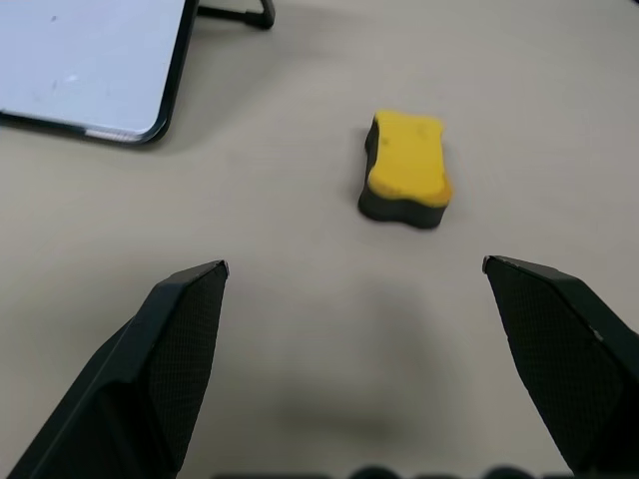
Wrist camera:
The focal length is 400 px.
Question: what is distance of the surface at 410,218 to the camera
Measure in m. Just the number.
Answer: 0.184

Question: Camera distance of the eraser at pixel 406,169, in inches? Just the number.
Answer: 7.2

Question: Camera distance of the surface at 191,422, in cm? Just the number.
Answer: 7.6

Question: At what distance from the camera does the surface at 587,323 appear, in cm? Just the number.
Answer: 6.6

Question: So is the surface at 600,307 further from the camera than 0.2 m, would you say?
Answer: No

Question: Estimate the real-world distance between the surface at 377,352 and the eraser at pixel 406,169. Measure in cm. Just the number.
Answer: 8.6

